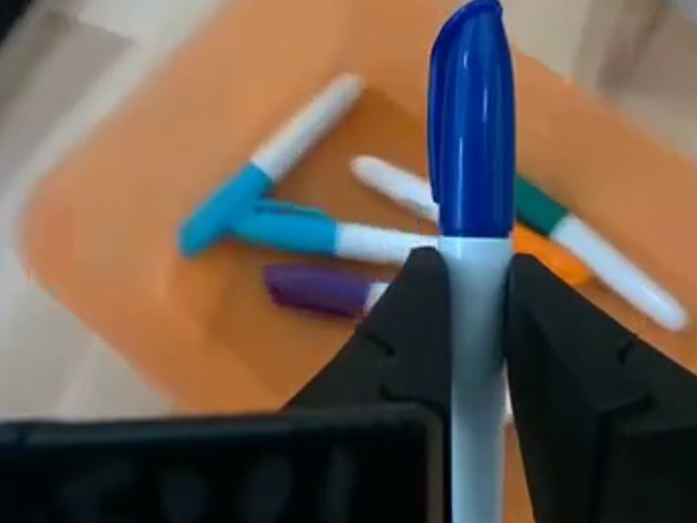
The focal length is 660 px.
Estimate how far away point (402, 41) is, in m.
0.256
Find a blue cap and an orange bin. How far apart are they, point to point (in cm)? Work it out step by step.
Blue cap: pixel (469, 153), depth ≈ 9.7 cm
Orange bin: pixel (157, 211), depth ≈ 23.1 cm
Difference in the image plane ≈ 10.3 cm
Depth difference = 23.1 - 9.7 = 13.4 cm
Total distance = √(difference in the image plane² + depth difference²) = √(10.3² + 13.4²) = 16.9 cm
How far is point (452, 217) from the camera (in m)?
0.097
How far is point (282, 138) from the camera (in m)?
0.232
